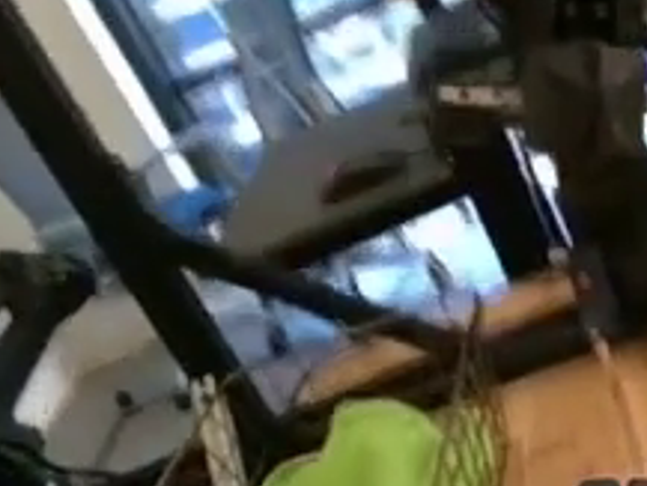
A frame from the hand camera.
Of the spot at (81, 409) and the spot at (487, 195), which is a longer way from the camera?
[1] the spot at (487, 195)
[2] the spot at (81, 409)
[2]
Need to know the nearer one: the spot at (248, 472) or the spot at (567, 120).
[1] the spot at (567, 120)
[2] the spot at (248, 472)
[1]
Tell me the distance from the viewpoint to the spot at (335, 16).
[1] 3.70m
[2] 2.42m
[1]
What's the distance to the spot at (79, 356) from the camera position?
[1] 7.51m
[2] 2.07m
[3] 3.94m
[3]
